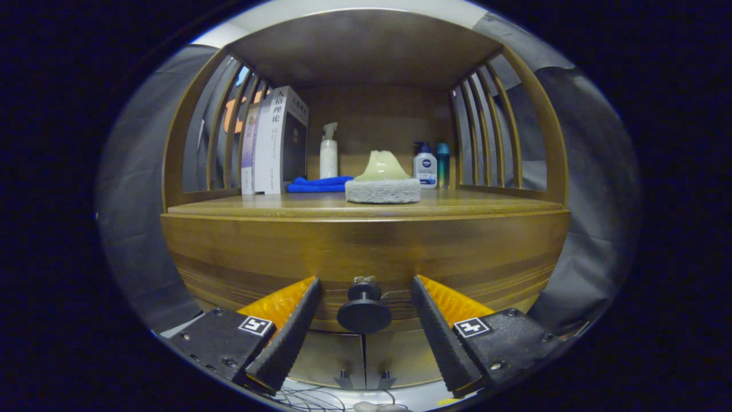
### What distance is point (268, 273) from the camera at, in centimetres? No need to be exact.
Roughly 14 centimetres.

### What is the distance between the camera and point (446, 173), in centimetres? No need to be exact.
Roughly 51 centimetres.

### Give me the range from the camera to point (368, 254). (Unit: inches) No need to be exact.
Roughly 6 inches.

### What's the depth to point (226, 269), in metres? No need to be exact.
Roughly 0.14 metres.

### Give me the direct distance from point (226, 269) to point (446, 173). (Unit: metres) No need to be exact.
Roughly 0.57 metres.

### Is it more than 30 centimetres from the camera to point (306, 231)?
No.

